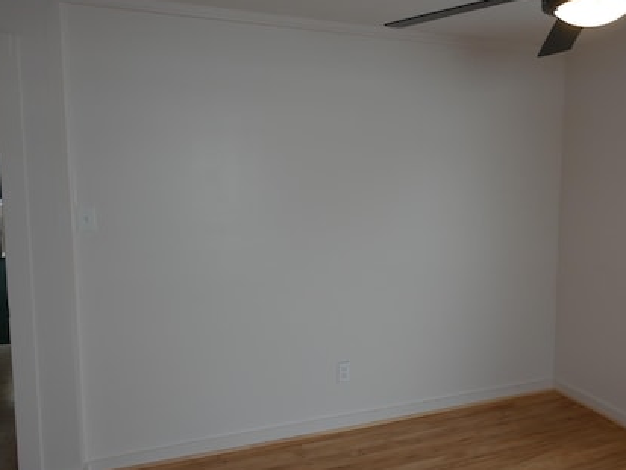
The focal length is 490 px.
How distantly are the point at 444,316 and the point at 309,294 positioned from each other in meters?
0.96

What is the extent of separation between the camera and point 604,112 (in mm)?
3014

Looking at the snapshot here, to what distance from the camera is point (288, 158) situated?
114 inches

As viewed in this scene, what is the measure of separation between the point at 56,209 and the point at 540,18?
8.97ft

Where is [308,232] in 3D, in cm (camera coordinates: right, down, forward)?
(-2, -1, 297)

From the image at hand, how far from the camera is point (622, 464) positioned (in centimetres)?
255

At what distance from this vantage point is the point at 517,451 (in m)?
2.75

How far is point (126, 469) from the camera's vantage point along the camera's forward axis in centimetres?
281

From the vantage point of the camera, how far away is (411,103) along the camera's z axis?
305cm

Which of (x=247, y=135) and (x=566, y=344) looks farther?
(x=566, y=344)

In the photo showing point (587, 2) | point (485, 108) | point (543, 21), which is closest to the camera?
point (587, 2)

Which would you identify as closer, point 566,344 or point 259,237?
point 259,237

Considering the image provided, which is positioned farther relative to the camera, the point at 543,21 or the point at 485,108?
the point at 485,108

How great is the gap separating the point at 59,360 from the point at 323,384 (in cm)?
142

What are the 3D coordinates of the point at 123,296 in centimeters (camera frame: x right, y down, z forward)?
(-98, 32, 275)

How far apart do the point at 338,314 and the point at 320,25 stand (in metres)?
1.72

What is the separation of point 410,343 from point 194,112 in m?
1.93

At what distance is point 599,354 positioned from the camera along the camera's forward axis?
3.14m

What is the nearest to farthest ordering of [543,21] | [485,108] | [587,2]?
[587,2], [543,21], [485,108]

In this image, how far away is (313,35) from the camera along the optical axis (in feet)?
9.36

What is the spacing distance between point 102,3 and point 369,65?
143 centimetres

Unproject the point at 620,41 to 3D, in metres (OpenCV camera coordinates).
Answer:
(1.94, -1.22, 2.86)

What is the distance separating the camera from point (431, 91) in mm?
3079
